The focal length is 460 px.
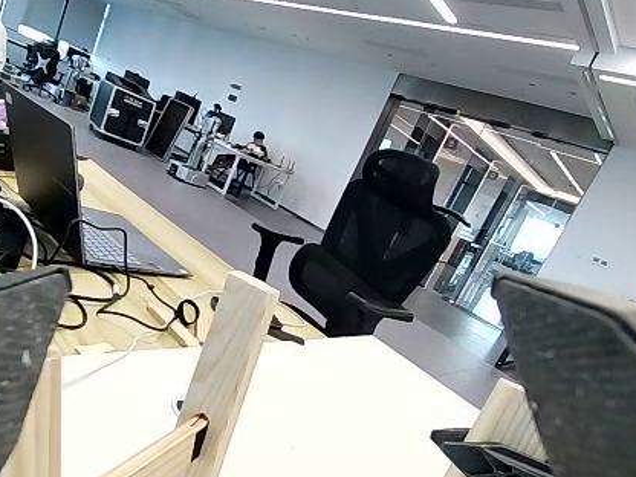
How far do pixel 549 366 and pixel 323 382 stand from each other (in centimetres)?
71.2

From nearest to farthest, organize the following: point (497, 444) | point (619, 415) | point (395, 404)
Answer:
point (619, 415) → point (497, 444) → point (395, 404)

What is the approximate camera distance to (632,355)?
61 mm

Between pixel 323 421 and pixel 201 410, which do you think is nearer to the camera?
pixel 201 410

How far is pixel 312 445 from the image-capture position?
56.8 centimetres

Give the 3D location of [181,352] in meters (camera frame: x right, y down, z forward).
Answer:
(-0.197, 0.163, 0.641)

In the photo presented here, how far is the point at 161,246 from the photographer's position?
106.5 centimetres

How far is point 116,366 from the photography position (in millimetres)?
544

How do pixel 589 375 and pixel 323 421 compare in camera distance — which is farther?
pixel 323 421

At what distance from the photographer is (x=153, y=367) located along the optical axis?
57.5cm

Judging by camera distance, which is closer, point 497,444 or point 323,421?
point 497,444

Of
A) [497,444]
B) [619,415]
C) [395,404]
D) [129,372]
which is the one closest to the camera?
[619,415]

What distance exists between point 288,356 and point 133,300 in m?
0.278

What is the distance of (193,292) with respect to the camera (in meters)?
0.878

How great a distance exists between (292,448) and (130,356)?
23.8cm

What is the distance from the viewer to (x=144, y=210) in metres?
1.299

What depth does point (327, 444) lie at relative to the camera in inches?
23.07

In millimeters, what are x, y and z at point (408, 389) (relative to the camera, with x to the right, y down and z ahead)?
(177, 295, 903)

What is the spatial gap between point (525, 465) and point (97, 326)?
1.836 feet

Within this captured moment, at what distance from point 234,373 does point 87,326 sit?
0.439 m

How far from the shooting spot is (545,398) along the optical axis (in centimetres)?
7.7

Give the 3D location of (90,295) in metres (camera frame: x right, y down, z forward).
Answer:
(-0.355, 0.089, 0.695)

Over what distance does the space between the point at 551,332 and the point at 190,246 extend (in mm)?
1151
